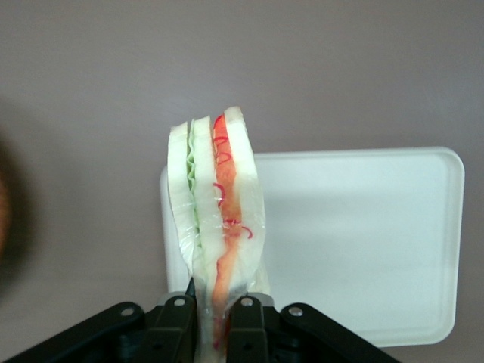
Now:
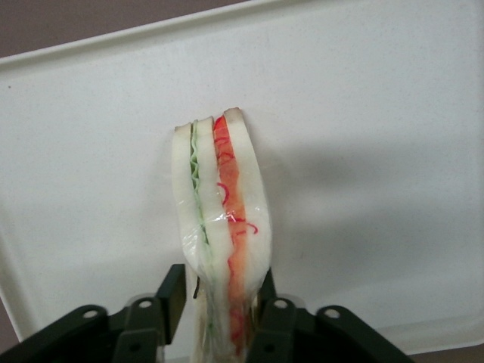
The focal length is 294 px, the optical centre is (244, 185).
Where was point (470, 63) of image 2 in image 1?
[442, 193]
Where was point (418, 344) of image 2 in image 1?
[402, 341]
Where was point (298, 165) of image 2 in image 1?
[352, 231]
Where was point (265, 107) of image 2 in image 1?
[341, 198]
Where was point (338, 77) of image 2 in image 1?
[380, 189]
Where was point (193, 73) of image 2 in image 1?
[308, 176]
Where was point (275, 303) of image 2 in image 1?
on the gripper
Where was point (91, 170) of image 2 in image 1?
hidden
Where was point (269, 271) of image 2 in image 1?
on the gripper
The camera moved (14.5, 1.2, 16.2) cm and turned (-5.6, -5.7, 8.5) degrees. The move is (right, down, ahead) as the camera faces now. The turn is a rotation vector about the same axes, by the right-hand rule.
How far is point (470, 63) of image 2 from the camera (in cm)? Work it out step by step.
Match in image 1: (442, 193)
Lens distortion: small
With the camera's turn undone = (442, 193) rotated by (5.6, 5.7, -8.5) degrees = (486, 130)
Disparity in y = 130 − 63 = 67 px
Pixels from centre = 130 − 185 = -55 px
Depth = (focal length × move down − pixels from centre × move ahead) / disparity = (294 × 1.2 − (-55) × 16.2) / 67 = (352.8 − (-891)) / 67 = 1243.8 / 67 = 18.6 cm
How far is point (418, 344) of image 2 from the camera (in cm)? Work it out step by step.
Match in image 1: (402, 341)
Lens distortion: small
With the camera's turn undone = (402, 341) rotated by (5.6, 5.7, -8.5) degrees = (454, 287)
Disparity in y = 287 − 344 = -57 px
Pixels from centre = 287 − 185 = 102 px
Depth = (focal length × move down − pixels from centre × move ahead) / disparity = (294 × 1.2 − 102 × 16.2) / (-57) = (352.8 − 1652.4) / (-57) = -1299.6 / (-57) = 22.8 cm
